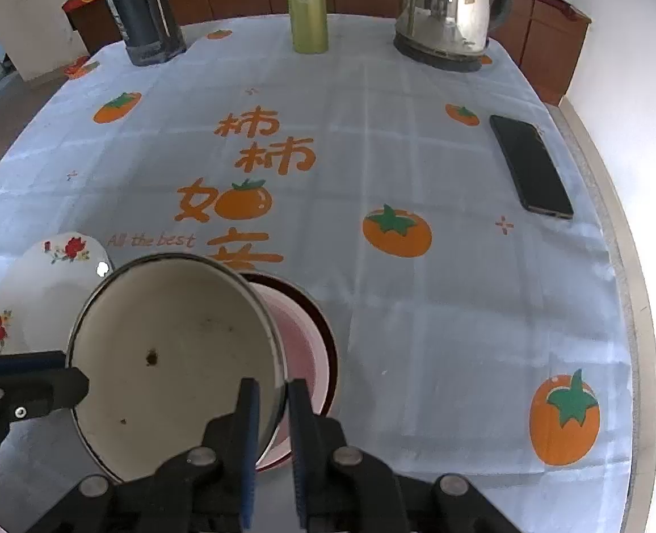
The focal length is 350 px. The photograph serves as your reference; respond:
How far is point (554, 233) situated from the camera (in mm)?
321

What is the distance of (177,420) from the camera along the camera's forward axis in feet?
0.499

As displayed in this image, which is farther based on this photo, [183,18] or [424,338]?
[183,18]

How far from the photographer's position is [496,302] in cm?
27.9

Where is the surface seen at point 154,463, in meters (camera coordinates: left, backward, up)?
(0.078, -0.127, -0.091)

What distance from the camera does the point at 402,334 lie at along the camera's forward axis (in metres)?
0.264

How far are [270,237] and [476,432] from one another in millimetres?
239

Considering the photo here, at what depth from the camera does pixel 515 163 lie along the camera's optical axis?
363 millimetres

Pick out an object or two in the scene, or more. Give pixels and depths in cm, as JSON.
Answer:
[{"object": "phone", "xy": [530, 167], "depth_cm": 36.1}, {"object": "pink bowl", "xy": [306, 351], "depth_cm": 20.2}]

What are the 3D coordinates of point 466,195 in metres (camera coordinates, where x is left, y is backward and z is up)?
(-0.146, -0.339, 0.075)

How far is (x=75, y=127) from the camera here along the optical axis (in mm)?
443

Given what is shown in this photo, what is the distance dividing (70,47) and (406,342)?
3902mm

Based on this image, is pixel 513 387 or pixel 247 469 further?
pixel 513 387

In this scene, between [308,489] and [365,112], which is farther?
[365,112]

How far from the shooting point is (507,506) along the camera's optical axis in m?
0.194

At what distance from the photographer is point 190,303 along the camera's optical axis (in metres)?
0.165

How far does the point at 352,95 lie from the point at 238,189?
8.51 inches

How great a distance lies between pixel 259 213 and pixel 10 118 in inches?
154.95
